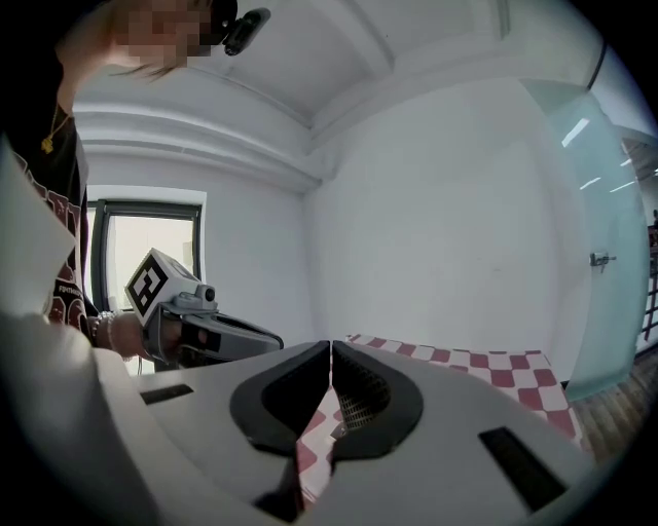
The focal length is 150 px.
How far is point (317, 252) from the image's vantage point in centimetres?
164.9

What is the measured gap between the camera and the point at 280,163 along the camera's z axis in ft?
3.94

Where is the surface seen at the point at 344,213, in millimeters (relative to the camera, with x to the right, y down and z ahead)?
(127, -479, 1415)

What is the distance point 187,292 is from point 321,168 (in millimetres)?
1620

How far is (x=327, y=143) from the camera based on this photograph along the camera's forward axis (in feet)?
5.05

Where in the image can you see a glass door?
(606, 257)

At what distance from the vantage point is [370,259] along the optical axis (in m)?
1.27

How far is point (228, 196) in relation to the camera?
3.659ft

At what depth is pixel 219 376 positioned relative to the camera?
48 millimetres

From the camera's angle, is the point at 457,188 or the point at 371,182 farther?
the point at 371,182

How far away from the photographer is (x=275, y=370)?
0.203ft

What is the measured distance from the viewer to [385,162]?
114.3cm

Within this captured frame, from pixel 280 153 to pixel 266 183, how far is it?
0.43 m

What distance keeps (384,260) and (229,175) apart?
1520mm

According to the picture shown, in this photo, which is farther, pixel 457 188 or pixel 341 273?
pixel 341 273

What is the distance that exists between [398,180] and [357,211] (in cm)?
43.3

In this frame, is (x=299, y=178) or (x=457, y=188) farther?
(x=299, y=178)

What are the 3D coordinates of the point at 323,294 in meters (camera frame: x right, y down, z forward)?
(-0.086, 0.322, 1.618)
